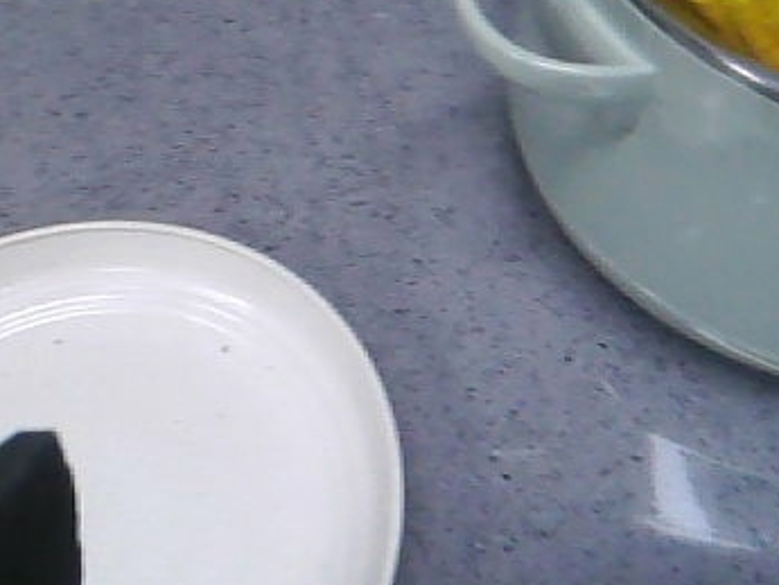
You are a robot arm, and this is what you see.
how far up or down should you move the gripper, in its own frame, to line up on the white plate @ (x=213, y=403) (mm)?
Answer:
113 millimeters down
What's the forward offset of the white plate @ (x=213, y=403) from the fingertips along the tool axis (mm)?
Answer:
205 millimeters
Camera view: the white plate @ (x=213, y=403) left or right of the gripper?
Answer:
left
